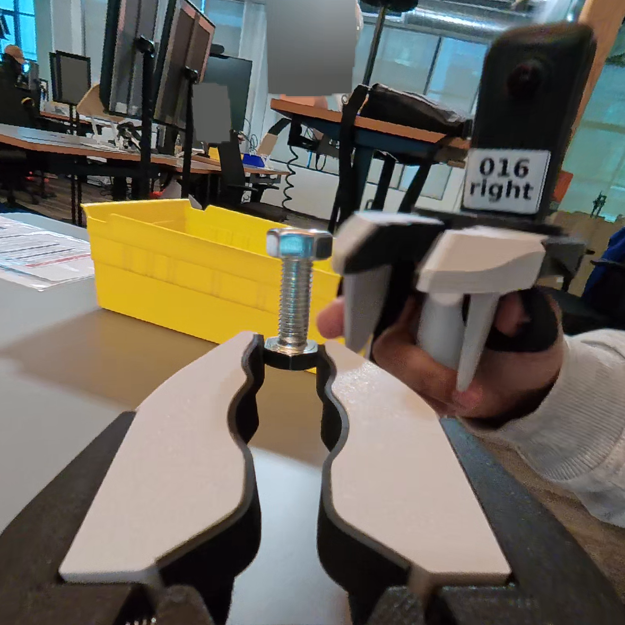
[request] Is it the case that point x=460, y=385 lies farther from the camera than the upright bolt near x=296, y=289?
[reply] yes
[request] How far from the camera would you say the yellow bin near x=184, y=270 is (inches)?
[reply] 16.0 inches
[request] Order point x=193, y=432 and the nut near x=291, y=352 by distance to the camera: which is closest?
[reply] point x=193, y=432
